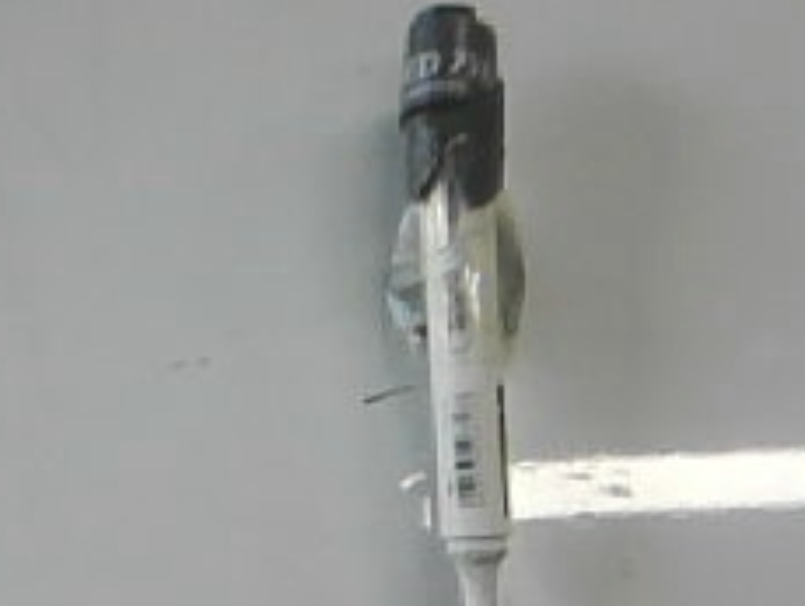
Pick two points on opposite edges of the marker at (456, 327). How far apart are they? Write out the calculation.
Actual size ≈ 11.7 cm
Edges: (456, 8), (456, 576)
Size in pixels = 576 - 8 = 568 px
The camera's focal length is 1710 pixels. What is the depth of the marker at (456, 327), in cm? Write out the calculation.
Depth = focal length · actual size / size in pixels = 1710 · 11.7 / 568 = 35.2 cm
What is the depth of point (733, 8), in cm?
38.1
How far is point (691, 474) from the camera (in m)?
0.372
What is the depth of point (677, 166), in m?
0.379
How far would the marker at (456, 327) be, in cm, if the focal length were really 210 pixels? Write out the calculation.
Depth = focal length · actual size / size in pixels = 210 · 11.7 / 568 = 4.3 cm
